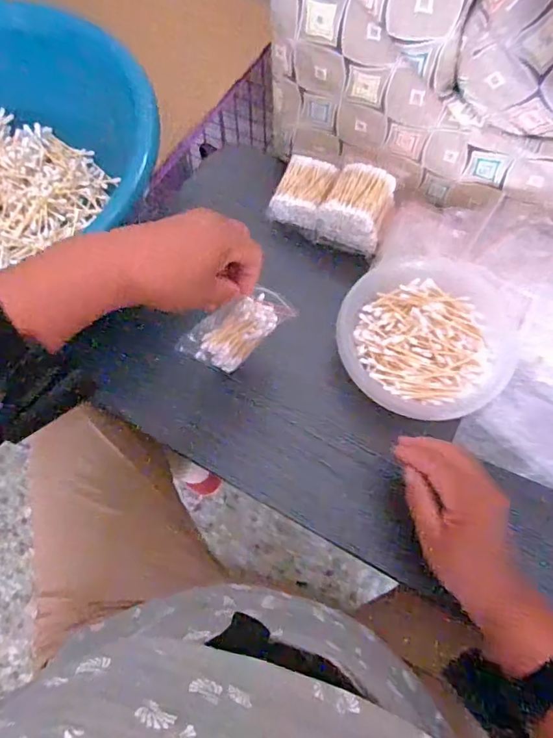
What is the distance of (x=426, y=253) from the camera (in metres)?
0.54

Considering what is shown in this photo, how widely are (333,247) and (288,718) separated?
46.8cm

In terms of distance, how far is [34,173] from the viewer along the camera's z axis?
0.59 metres

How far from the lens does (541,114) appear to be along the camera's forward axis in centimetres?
46.3

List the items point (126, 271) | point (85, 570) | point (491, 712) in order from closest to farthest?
point (126, 271)
point (491, 712)
point (85, 570)

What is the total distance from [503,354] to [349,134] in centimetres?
30.3

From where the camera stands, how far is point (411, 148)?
0.54 metres

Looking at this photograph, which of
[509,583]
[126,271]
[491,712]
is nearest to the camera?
[126,271]

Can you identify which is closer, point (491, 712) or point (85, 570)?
point (491, 712)

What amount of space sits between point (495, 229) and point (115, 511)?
50.2 cm

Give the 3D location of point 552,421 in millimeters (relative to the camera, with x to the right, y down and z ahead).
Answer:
(276, 52, 497)

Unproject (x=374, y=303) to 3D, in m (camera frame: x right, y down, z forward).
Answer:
(0.101, -0.067, 0.510)

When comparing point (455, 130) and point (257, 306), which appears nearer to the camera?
point (257, 306)

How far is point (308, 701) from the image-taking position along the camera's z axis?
0.871 ft

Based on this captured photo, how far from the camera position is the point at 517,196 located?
0.55 meters

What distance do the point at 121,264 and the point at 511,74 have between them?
0.39 m

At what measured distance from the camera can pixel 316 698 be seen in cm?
27.0

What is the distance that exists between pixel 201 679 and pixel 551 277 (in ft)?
1.52

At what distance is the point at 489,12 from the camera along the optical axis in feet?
1.33

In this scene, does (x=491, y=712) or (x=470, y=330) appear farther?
(x=470, y=330)

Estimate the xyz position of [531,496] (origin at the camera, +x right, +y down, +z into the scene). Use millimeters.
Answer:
(246, 123, 479)

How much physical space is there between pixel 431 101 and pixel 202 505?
76.6 cm

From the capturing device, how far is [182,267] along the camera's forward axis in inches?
13.79
